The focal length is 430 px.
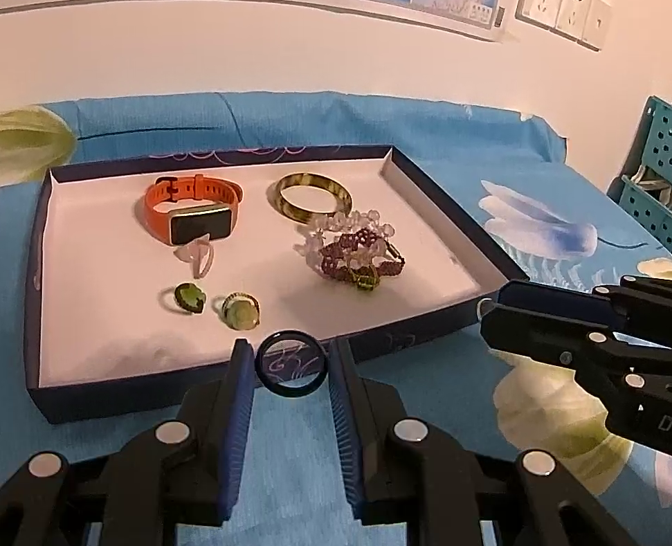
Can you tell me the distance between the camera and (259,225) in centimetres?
29.8

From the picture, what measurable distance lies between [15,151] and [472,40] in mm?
518

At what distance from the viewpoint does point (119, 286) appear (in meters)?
0.225

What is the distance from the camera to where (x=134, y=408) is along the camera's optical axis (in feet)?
0.567

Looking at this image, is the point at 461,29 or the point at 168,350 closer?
the point at 168,350

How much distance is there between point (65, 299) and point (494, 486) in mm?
230

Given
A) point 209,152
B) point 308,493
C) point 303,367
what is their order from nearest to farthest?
1. point 303,367
2. point 308,493
3. point 209,152

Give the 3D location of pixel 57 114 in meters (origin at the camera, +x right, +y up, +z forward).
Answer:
(-0.237, 0.135, 0.291)

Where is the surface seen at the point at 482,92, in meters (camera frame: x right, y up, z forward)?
(0.204, 0.239, 0.517)

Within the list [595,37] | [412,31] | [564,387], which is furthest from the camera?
[595,37]

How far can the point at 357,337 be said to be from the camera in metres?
0.208

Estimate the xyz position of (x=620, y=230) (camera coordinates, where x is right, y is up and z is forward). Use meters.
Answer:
(0.355, 0.044, 0.441)

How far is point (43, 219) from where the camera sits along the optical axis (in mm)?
221

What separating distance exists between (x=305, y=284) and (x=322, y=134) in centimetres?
21.4

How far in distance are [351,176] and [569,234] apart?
0.752ft

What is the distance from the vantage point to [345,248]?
28.5 cm

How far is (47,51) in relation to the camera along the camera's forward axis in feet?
0.865

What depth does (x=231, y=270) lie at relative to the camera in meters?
0.259

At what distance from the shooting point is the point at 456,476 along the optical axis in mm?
70

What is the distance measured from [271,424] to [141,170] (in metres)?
0.208

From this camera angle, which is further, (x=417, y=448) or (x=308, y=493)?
(x=308, y=493)

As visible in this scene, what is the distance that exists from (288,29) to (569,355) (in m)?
0.364

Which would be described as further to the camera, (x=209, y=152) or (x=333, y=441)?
(x=209, y=152)
